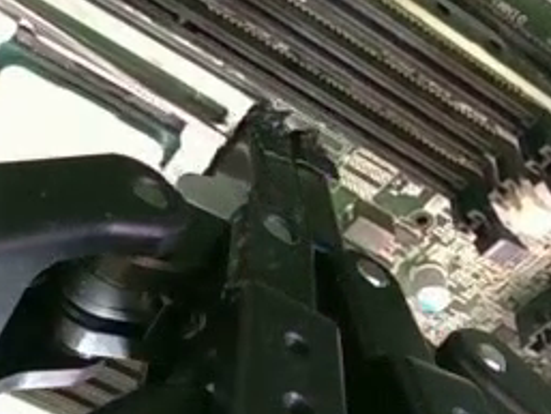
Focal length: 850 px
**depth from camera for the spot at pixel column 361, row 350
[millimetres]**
106 mm

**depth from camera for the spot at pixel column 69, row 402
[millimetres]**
239 mm

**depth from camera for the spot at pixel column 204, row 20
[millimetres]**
165 mm

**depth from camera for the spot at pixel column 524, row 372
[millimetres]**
119 mm

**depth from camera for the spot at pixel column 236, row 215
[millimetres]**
123 mm

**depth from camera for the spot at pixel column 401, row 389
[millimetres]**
96 mm

